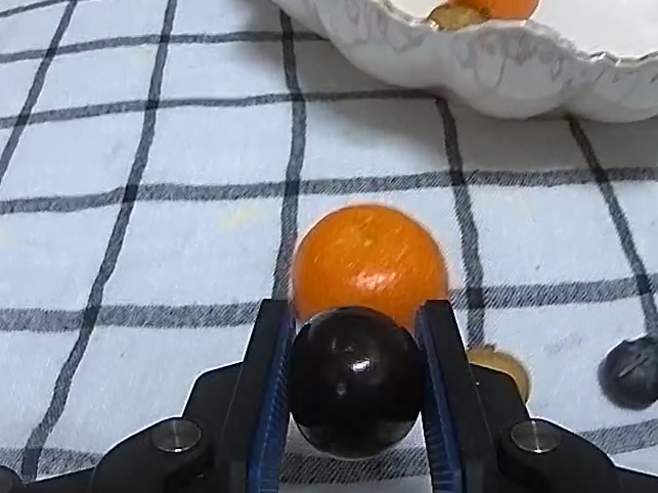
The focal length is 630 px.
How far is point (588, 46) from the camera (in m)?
0.29
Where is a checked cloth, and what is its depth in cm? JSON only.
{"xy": [62, 218], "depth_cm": 21.5}
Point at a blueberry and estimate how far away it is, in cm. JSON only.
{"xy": [637, 369], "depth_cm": 16.1}
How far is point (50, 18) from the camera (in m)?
0.32
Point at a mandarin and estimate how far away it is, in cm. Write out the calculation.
Location: (363, 255)
Endpoints: (294, 256), (446, 273)
Span in the image = √((446 − 294)² + (273 − 256)²) = 153 px
Physical span ≈ 4.2 cm
Distance = focal length × physical span ÷ span in the image = 630 × 4.2 ÷ 153 = 17.3 cm
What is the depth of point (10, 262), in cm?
19.9
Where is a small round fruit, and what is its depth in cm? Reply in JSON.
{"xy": [352, 365], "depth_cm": 10.2}
